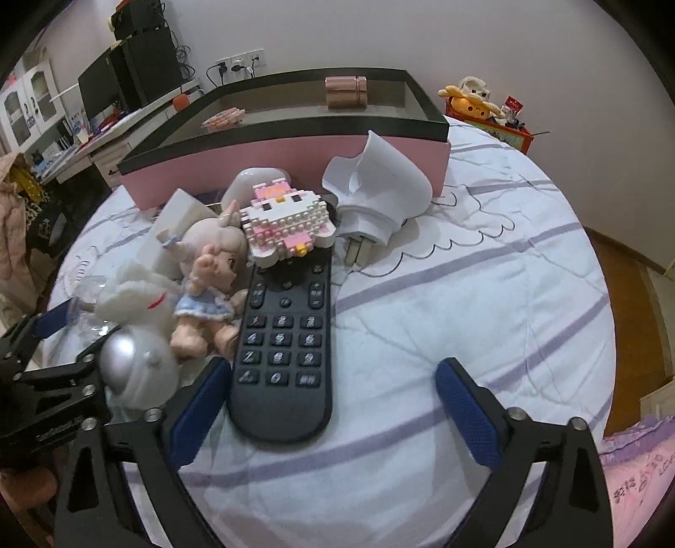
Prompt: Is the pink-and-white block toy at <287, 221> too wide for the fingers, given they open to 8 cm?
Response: No.

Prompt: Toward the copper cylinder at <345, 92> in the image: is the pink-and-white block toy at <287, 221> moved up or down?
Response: Up.

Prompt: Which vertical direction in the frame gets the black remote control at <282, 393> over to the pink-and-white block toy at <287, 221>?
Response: Up.

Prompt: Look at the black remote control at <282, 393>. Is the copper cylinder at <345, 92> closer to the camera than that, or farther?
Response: Farther.

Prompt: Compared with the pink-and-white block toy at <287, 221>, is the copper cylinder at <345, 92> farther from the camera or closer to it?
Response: Farther.

